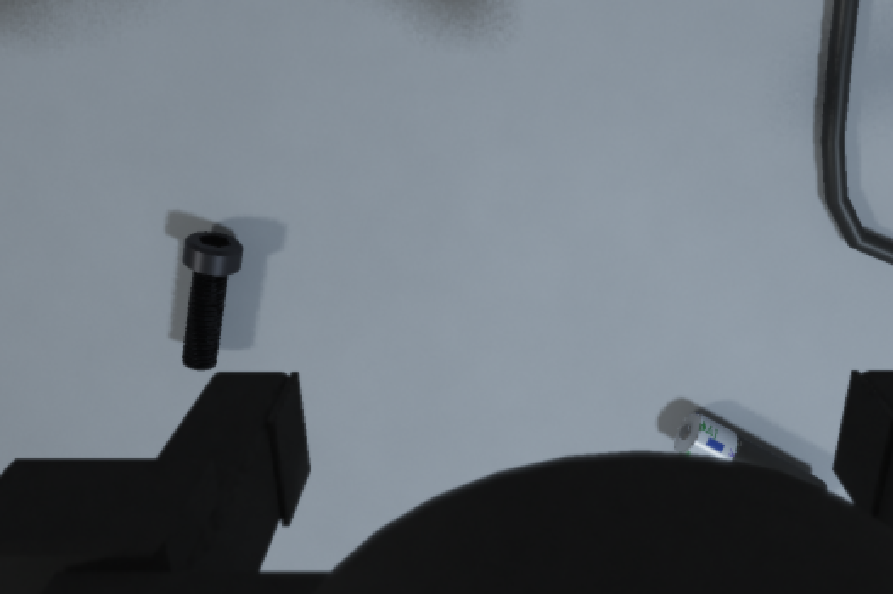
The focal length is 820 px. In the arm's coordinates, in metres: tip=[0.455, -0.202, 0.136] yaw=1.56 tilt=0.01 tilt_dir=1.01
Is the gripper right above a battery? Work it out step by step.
Battery: pixel (734, 447)
Spot straight below the gripper: (538, 204)
Offset right in the picture ≈ 0.061 m
Offset up in the picture ≈ -0.073 m
Picture right, in the arm's axes = (cos(yaw), sin(yaw)) = (cos(1.56), sin(1.56)) = (0.011, 1.000)
Picture up, in the arm's axes = (-sin(yaw), cos(yaw)) = (-1.000, 0.011)
Move = offset right · picture right + offset up · picture up = 0.061 · (0.011, 1.000) + (-0.073) · (-1.000, 0.011) = (0.074, 0.060) m
Target = tip + move = (0.455, -0.202) + (0.074, 0.060) = (0.529, -0.142) m
Distance to move = √(0.074² + 0.060²) = 0.095 m
Lined up (within 0.02 m)? 0.095 ≥ 0.02, so no
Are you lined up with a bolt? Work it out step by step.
Bolt: pixel (207, 294)
Spot straight below the gripper: (538, 204)
Offset right in the picture ≈ -0.093 m
Offset up in the picture ≈ -0.022 m
Picture right, in the arm's axes = (cos(yaw), sin(yaw)) = (cos(1.56), sin(1.56)) = (0.011, 1.000)
Picture up, in the arm's axes = (-sin(yaw), cos(yaw)) = (-1.000, 0.011)
Move = offset right · picture right + offset up · picture up = -0.093 · (0.011, 1.000) + (-0.022) · (-1.000, 0.011) = (0.021, -0.093) m
Target = tip + move = (0.455, -0.202) + (0.021, -0.093) = (0.476, -0.295) m
Distance to move = √(0.021² + (-0.093)²) = 0.095 m
Lined up (within 0.02 m)? 0.095 ≥ 0.02, so no
